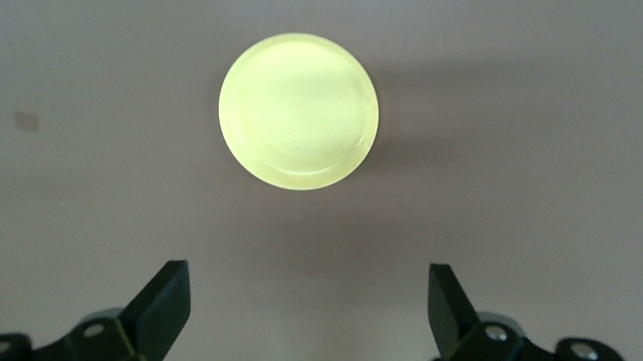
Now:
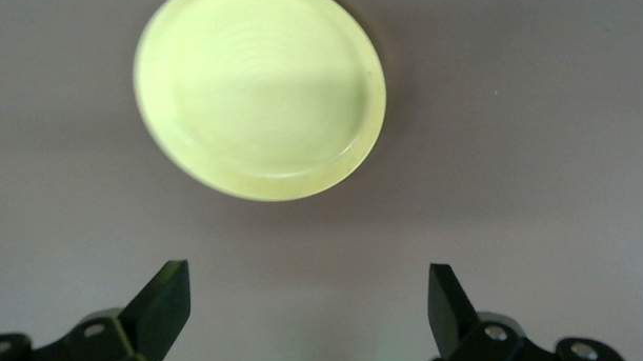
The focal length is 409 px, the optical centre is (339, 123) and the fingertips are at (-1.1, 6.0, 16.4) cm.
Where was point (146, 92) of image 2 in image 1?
[221, 107]
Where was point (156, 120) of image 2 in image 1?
[225, 128]
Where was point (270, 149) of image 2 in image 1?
[299, 155]
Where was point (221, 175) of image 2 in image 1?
[264, 171]
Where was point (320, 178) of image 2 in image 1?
[332, 174]
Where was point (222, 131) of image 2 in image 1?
[268, 141]
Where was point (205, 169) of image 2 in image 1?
[254, 167]
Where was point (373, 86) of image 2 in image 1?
[370, 107]
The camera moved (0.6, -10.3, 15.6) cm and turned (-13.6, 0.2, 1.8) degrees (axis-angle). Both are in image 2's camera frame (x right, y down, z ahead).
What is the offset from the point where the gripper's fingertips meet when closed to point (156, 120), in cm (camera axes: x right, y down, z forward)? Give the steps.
In image 1: (225, 128)
Lens distortion: small
Corrected for the turn = (225, 128) rotated by (13.6, -0.2, -1.8) degrees = (219, 33)
Disparity in y = 33 - 120 = -87 px
Pixels from centre = 33 - 123 = -90 px
Depth = (focal length * move down - pixels from centre * move ahead) / disparity = (409 * (-10.3) - (-90) * 15.6) / (-87) = (-4212.7 - (-1404)) / (-87) = -2808.7 / (-87) = 32.3 cm
Right of the camera: about -14.6 cm
Down from the camera: about -0.3 cm
From the fingertips = (right, down, depth) - fingertips = (-14.6, -0.3, 32.3) - (-1.1, 6.0, 16.4) = (-13.5, -6.3, 15.9) cm
Is that point where the fingertips would close? no
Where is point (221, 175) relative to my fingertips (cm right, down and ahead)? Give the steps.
In image 1: (264, 171)
Lens distortion: small
Corrected for the turn = (264, 171) rotated by (13.6, -0.2, -1.8) degrees = (263, 76)
Disparity in y = 76 - 175 = -99 px
Pixels from centre = 76 - 123 = -47 px
Depth = (focal length * move down - pixels from centre * move ahead) / disparity = (409 * (-10.3) - (-47) * 15.6) / (-99) = (-4212.7 - (-733.2)) / (-99) = -3479.5 / (-99) = 35.1 cm
Right of the camera = (x - centre x) * depth / focal length = (221 - 339) * 35.1 / 409 = -10.1 cm
Down from the camera = (y - centre y) * depth / focal length = (175 - 123) * 35.1 / 409 = 4.5 cm
From the fingertips = (right, down, depth) - fingertips = (-10.1, 4.5, 35.1) - (-1.1, 6.0, 16.4) = (-9.0, -1.5, 18.7) cm
Is that point where the fingertips would close? no
